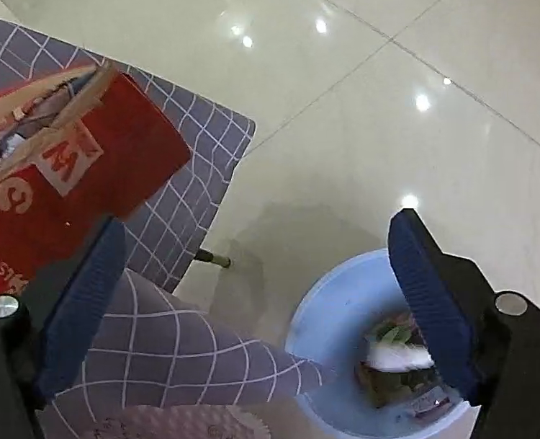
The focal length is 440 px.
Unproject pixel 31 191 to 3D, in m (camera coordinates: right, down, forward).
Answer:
(-0.097, -0.007, 0.163)

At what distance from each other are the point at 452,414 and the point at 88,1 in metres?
2.348

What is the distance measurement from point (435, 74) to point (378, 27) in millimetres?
234

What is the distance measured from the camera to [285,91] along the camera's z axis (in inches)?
42.42

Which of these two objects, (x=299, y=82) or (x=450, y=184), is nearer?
(x=450, y=184)

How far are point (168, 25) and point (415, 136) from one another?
105.6cm

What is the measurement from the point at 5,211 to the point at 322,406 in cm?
47.1

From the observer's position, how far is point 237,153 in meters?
0.618

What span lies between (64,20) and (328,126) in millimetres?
1810

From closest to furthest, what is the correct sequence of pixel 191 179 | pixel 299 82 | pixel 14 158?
pixel 14 158 → pixel 191 179 → pixel 299 82

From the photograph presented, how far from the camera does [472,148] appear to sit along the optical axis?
2.619 feet

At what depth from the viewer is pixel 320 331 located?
1.998ft

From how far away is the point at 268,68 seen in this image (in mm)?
1145

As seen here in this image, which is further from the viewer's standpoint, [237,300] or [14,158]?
[237,300]

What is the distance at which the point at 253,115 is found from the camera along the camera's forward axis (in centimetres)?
109.1

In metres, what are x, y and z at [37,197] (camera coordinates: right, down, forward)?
(-0.095, -0.005, 0.164)

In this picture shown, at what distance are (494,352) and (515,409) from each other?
1.6 centimetres

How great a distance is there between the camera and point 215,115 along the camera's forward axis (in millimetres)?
587

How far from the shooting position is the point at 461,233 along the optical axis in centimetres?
74.7

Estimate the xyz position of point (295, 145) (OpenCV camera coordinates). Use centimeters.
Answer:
(5.8, -16.6, 99.5)

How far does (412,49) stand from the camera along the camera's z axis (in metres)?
0.960

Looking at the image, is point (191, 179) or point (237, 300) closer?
point (191, 179)

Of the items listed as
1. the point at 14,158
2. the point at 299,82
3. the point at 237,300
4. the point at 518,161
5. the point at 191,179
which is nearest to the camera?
the point at 14,158
